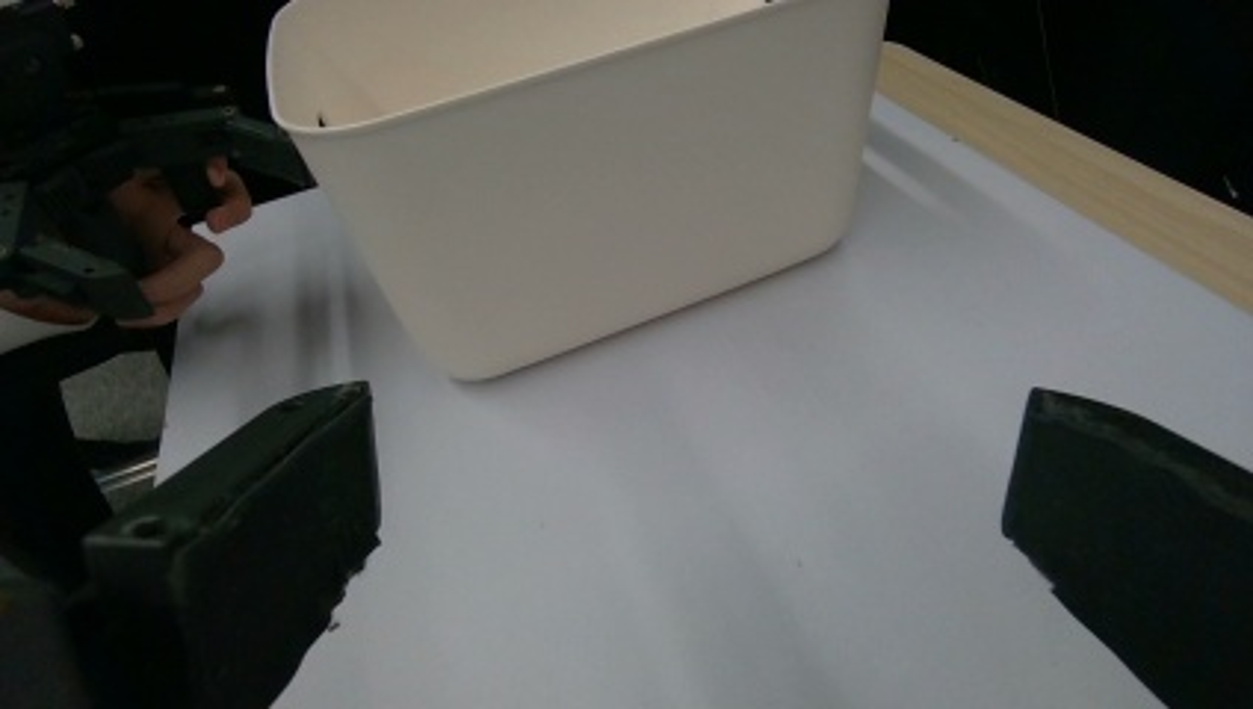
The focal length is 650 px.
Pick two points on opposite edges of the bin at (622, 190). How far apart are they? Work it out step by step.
Physical span ≈ 24.4 cm
Edges: (323, 190), (855, 190)
Span in pixels = 855 - 323 = 532 px
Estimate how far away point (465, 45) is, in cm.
37.4
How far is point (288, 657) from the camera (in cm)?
6.9
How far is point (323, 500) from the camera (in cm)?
7.5
